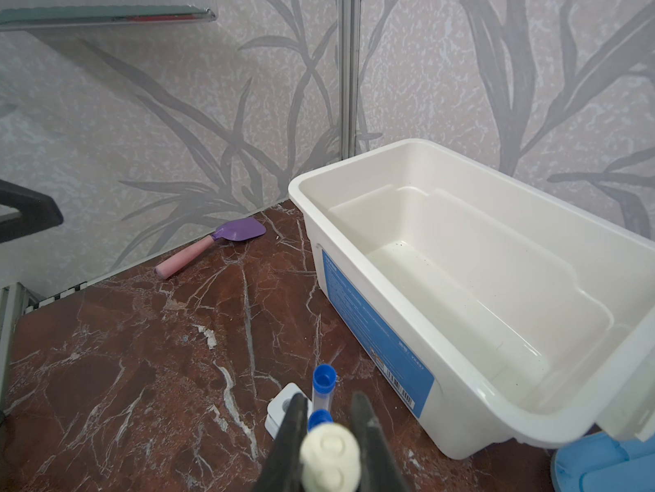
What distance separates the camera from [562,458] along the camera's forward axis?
0.272 m

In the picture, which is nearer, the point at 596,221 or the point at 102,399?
the point at 596,221

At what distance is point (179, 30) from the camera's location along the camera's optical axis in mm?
448

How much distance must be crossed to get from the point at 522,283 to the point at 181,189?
1.995 ft

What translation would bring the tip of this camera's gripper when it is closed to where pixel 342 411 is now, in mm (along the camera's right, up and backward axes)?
(18, -129, -228)

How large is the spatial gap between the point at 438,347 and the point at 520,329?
0.855ft

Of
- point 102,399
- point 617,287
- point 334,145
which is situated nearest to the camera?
point 617,287

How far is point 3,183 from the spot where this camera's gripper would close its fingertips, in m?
0.169

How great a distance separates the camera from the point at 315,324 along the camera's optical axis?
1.318ft

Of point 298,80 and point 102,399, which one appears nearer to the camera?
point 102,399

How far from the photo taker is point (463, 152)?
0.520 metres

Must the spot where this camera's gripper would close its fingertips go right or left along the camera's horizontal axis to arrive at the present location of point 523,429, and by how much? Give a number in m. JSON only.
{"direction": "right", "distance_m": 0.109}

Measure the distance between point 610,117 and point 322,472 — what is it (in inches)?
19.64

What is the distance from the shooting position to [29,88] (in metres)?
0.383

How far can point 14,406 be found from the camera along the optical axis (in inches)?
13.19

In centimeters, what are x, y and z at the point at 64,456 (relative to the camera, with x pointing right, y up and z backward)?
(-28.7, -21.5, -29.7)

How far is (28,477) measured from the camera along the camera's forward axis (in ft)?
0.935

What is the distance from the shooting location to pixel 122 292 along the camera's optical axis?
0.458 meters

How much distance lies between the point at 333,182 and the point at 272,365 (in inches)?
9.53

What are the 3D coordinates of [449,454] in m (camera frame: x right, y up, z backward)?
(0.121, -0.194, -0.274)

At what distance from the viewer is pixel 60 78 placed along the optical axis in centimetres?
39.7

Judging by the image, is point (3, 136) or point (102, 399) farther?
point (3, 136)

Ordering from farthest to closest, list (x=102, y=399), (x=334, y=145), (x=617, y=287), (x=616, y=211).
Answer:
(x=334, y=145) > (x=616, y=211) > (x=102, y=399) > (x=617, y=287)

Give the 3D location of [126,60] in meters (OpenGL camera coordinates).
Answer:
(-0.312, 0.269, -0.429)

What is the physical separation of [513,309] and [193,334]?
444mm

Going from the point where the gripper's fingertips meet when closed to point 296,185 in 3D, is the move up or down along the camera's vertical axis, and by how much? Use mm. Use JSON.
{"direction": "up", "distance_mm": 120}

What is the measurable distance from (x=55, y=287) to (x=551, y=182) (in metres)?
0.879
